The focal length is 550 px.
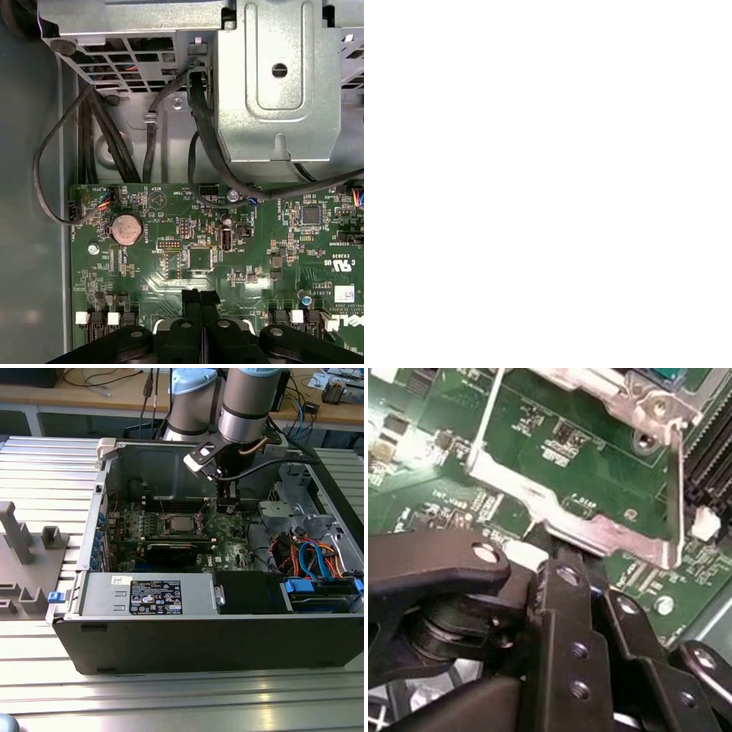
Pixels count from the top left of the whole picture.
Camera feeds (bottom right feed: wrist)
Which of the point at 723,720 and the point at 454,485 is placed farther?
the point at 454,485

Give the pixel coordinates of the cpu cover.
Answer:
(588, 528)

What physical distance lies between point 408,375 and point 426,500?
4.8 cm

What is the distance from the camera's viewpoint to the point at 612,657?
0.111 meters

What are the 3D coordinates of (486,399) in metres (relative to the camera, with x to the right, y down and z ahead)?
(-0.021, -0.049, 0.180)

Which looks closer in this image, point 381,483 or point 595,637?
point 595,637

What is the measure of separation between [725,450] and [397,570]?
0.137 m

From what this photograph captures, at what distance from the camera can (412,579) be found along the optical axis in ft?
0.308

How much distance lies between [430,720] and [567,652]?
0.027 meters

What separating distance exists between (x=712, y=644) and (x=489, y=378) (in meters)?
0.132

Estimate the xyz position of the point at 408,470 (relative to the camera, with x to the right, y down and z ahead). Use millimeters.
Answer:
(-49, -27, 189)

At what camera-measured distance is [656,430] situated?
18.7 centimetres

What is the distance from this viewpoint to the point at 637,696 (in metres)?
0.099

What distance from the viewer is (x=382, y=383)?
0.572ft

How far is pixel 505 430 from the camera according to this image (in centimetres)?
18.5

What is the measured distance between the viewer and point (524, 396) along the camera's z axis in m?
0.180

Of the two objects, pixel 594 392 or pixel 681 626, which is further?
pixel 681 626

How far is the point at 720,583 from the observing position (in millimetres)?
222
